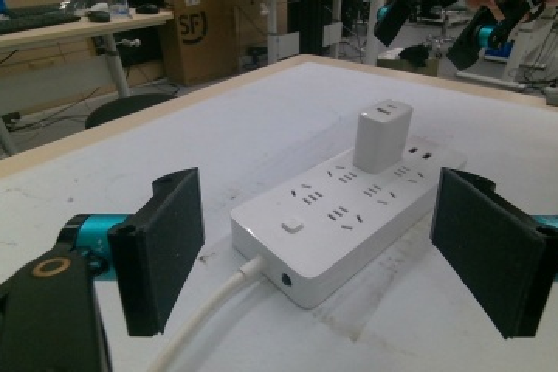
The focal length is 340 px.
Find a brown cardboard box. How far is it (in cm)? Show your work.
Position in the image: (197, 34)
Endpoints: (161, 44), (234, 39)
Span in the image = √((234 - 161)² + (44 - 39)²) = 73 px
Real span ≈ 57.0 cm
Distance = focal length · real span / span in the image = 340 · 57.0 / 73 = 265.5 cm
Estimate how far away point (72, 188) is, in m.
0.323
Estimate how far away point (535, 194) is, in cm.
31.3
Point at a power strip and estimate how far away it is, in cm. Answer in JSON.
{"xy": [321, 223], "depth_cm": 23.5}
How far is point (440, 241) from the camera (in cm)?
10.1
